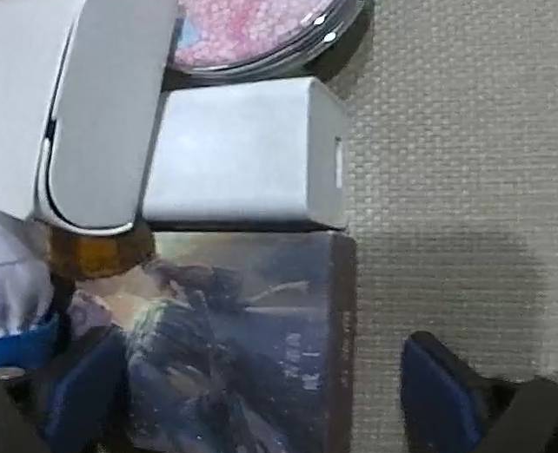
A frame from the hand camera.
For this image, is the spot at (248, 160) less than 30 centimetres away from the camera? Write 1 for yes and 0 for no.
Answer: 1
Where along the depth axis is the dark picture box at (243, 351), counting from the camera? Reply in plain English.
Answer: Looks like 14.3 centimetres.
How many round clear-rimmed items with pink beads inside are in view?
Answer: one
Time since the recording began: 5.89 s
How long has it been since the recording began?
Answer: 5.89 s
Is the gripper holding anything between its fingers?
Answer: no, nothing
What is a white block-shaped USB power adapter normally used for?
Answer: charging devices
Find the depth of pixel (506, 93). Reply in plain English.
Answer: Roughly 15.5 centimetres.
